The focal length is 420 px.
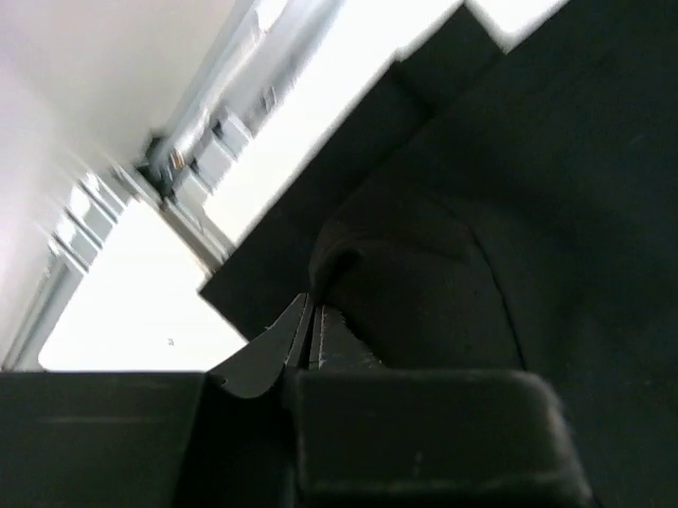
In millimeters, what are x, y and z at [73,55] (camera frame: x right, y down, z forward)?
(-139, -110, 223)

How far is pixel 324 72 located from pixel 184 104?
12.0cm

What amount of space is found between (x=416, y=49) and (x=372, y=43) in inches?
0.74

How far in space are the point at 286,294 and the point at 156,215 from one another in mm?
100

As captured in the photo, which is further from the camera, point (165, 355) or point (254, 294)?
point (165, 355)

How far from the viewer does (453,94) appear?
170 mm

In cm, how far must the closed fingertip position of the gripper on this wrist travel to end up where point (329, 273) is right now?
1.3

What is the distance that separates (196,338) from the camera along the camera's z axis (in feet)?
0.905

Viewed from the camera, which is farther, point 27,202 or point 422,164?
point 27,202

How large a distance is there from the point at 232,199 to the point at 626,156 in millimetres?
181

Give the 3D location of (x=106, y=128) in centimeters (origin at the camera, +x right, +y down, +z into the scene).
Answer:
(-13.7, -7.9, 25.1)

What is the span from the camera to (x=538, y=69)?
0.507 ft

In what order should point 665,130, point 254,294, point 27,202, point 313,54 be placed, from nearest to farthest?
1. point 665,130
2. point 313,54
3. point 254,294
4. point 27,202

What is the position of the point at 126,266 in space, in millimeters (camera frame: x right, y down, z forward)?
(-136, 5, 276)

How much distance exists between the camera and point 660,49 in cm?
13.9

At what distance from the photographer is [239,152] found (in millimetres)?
228

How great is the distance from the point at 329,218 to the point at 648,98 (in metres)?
0.131

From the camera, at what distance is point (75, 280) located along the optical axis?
0.308 metres

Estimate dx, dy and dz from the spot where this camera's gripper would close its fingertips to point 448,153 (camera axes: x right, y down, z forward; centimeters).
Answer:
(5.5, -6.0, 2.4)

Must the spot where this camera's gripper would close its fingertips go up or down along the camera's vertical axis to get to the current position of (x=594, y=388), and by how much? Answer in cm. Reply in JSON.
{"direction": "down", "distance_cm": 3.8}

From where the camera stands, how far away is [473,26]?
6.33 inches

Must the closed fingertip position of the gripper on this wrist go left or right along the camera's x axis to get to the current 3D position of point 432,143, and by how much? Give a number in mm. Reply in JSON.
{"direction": "right", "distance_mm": 48}

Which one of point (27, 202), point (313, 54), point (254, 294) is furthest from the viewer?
point (27, 202)

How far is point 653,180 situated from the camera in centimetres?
15.0

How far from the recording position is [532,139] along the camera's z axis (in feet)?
0.526

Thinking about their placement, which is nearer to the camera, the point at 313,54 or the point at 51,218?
the point at 313,54

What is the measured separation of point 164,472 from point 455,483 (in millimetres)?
21
